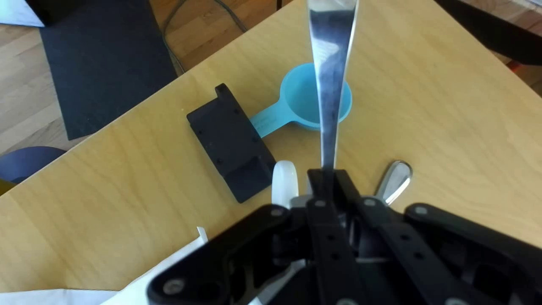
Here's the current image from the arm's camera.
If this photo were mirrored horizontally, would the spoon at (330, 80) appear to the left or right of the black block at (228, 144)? left
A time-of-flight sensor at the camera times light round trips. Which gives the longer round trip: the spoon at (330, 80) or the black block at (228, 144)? the black block
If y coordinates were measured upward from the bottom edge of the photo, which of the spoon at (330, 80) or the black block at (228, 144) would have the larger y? the spoon
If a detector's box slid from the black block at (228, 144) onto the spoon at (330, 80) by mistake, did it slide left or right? right
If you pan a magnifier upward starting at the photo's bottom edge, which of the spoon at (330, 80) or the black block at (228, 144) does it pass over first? the black block
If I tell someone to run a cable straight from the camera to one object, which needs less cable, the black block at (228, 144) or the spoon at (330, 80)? the spoon
